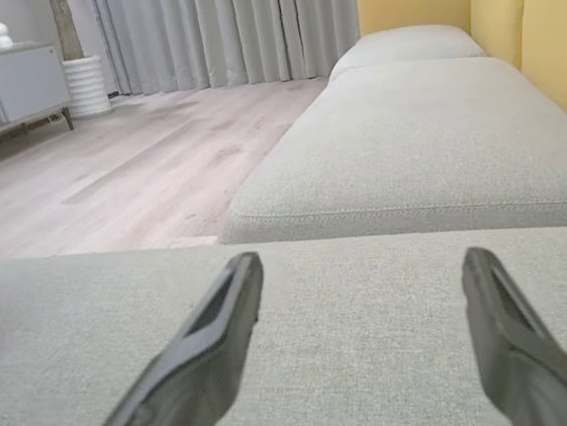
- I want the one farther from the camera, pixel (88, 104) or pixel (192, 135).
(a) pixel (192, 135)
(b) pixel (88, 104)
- (b) pixel (88, 104)
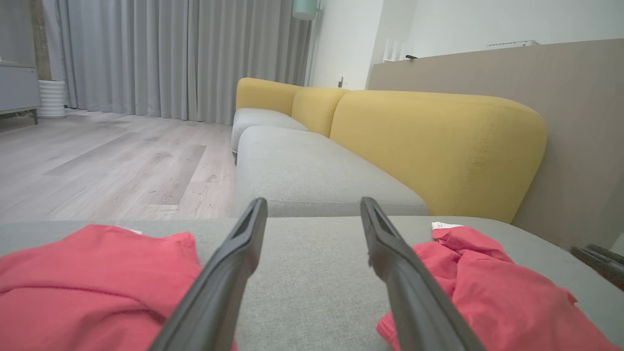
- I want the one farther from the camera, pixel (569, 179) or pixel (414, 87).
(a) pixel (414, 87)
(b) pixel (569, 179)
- (a) pixel (414, 87)
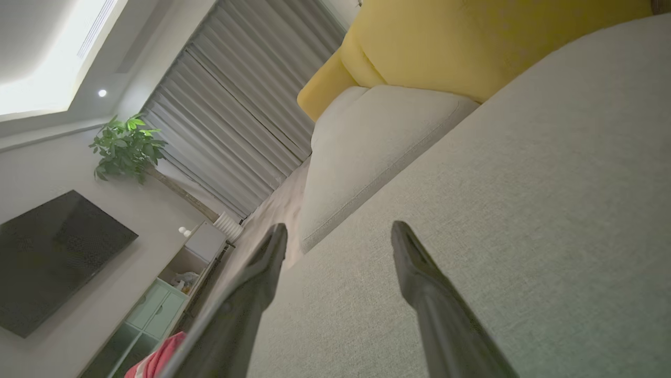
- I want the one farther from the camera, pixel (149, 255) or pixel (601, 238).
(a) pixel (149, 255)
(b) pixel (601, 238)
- (a) pixel (149, 255)
